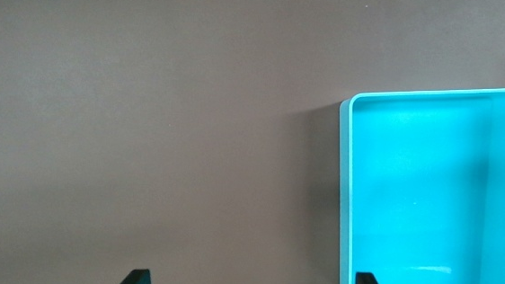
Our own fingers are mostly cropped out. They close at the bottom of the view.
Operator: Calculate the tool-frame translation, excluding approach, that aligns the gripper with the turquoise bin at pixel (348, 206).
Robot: right: 10.0 cm / down: 3.8 cm
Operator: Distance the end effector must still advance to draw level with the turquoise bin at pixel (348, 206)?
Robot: ~26.7 cm
